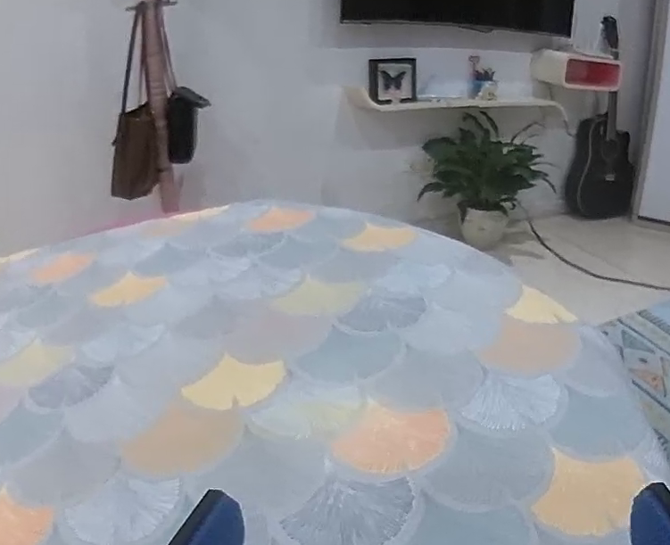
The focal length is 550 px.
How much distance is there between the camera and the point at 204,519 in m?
0.094

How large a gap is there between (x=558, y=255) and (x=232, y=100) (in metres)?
1.401

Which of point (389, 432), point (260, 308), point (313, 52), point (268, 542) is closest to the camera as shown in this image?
point (268, 542)

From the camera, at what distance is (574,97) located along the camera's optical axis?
2.314m

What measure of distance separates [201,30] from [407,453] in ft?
5.632

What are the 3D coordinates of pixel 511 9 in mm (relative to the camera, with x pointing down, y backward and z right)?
(-1079, -1945, 649)

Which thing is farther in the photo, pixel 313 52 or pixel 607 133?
pixel 607 133

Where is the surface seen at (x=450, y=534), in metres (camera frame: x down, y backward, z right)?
(0.100, -0.189, 0.042)

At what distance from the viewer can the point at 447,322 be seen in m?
0.321

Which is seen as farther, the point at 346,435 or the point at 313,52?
the point at 313,52

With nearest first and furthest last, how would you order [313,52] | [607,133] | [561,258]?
1. [313,52]
2. [561,258]
3. [607,133]

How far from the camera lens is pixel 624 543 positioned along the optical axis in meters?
0.172

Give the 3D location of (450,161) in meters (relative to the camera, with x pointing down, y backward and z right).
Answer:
(-0.432, -2.060, 0.430)

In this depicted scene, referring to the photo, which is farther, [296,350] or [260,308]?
[260,308]

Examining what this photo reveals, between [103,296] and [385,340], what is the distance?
212 mm

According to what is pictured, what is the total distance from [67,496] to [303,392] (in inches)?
5.08

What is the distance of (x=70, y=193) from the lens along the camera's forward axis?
165.7 centimetres

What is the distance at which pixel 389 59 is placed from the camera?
1.917 metres

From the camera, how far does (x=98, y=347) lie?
0.320m

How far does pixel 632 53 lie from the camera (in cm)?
231.9

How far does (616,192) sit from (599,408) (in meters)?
2.626

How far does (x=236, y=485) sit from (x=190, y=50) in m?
1.698

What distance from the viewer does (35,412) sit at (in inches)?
10.56
